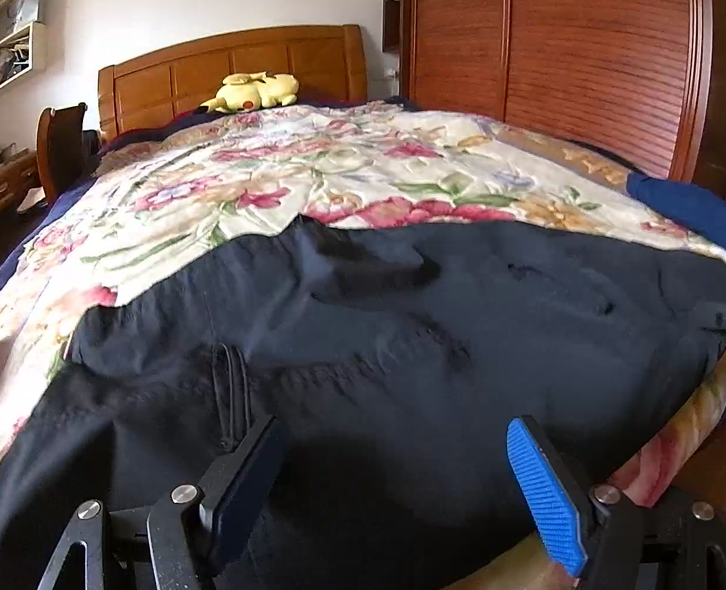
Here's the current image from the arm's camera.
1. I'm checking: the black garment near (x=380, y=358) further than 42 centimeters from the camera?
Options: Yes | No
No
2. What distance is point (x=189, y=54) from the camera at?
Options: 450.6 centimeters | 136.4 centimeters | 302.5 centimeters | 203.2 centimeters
136.4 centimeters
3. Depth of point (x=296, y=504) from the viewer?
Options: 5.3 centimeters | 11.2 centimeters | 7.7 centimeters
11.2 centimeters
